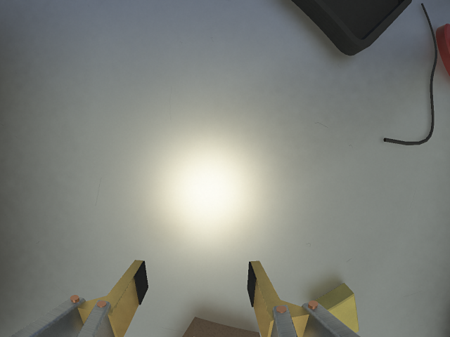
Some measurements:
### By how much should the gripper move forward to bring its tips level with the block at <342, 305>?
2.0 centimeters

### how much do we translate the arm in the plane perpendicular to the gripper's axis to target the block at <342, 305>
Right by 13.3 centimeters, down by 6.1 centimeters

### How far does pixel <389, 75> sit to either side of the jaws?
Right by 18.5 centimeters

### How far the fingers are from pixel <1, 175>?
22.8 centimeters

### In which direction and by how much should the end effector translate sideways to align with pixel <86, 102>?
Left by 9.4 centimeters

